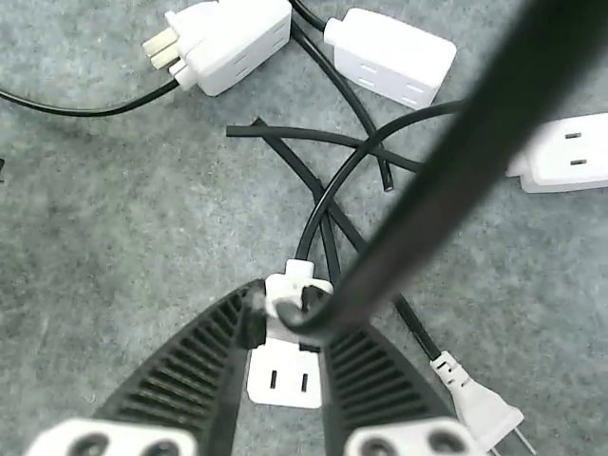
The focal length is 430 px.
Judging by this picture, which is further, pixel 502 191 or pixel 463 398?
pixel 502 191

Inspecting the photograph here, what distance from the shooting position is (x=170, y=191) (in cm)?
20.5

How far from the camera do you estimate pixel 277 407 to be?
7.37 inches

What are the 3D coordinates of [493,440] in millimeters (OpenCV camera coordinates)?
(78, 88, 176)

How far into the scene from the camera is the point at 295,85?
21.6 centimetres

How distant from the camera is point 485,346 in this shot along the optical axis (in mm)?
196

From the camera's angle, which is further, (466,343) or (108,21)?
(108,21)

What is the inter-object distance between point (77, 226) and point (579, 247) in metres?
0.234

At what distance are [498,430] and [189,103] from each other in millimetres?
202

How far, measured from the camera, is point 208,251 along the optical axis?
0.200 metres

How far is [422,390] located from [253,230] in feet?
0.426

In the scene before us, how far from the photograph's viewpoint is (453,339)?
196 mm

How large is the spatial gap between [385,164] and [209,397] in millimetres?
146

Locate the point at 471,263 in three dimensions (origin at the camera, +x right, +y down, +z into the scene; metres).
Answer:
(0.080, 0.018, 0.203)

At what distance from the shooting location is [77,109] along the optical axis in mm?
203

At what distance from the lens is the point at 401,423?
0.079 meters

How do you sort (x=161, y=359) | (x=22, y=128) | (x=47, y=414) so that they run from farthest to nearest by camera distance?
(x=22, y=128)
(x=47, y=414)
(x=161, y=359)

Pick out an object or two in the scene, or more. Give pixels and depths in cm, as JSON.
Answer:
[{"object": "black leads", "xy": [325, 223], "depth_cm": 19.9}, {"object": "held socket", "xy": [286, 381], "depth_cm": 17.4}]
